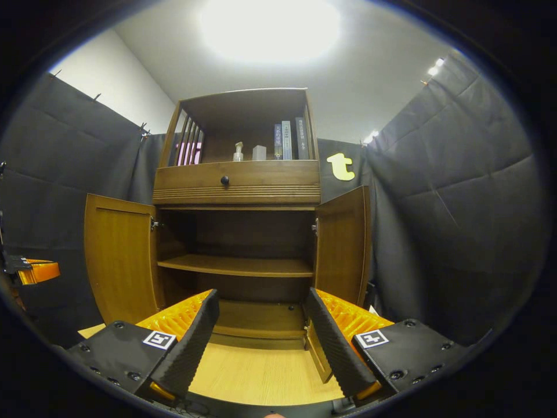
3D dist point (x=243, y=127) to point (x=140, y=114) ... 1288 millimeters.
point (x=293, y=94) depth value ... 685 millimeters.
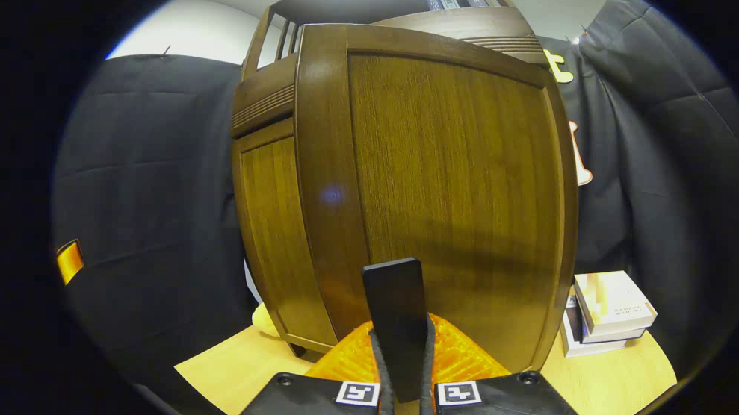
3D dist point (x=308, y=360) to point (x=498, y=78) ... 742 millimeters.
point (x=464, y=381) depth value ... 66 millimeters.
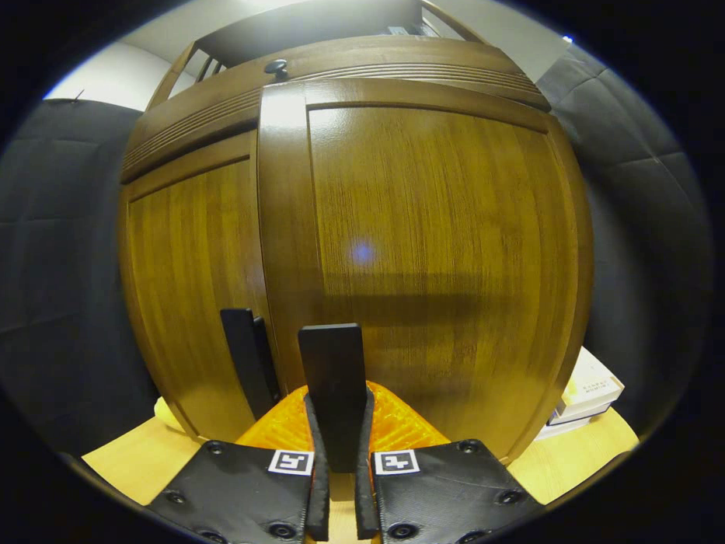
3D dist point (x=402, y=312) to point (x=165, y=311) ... 266 millimeters.
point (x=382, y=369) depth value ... 199 millimeters.
